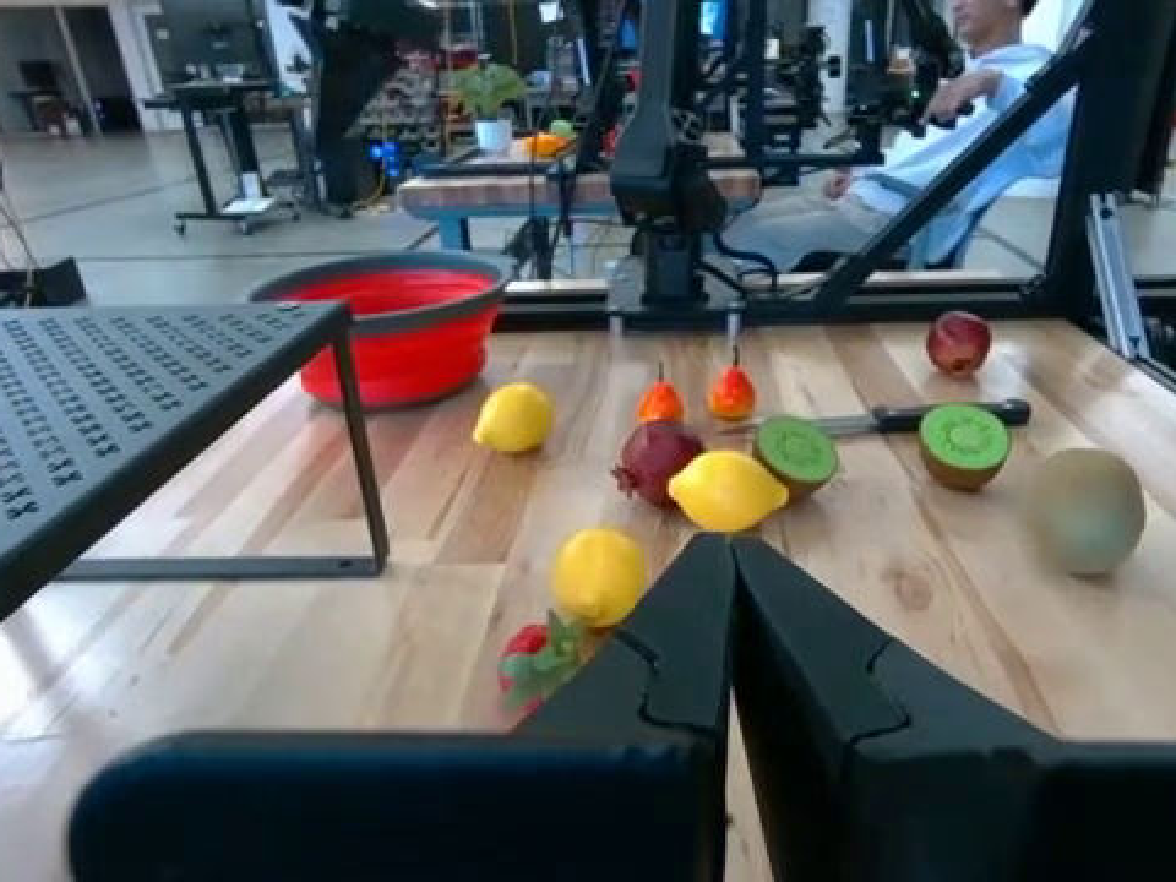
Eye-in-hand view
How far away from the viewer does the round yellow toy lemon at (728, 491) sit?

Approximately 16.2 inches.

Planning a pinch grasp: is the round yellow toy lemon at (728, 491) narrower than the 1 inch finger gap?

no

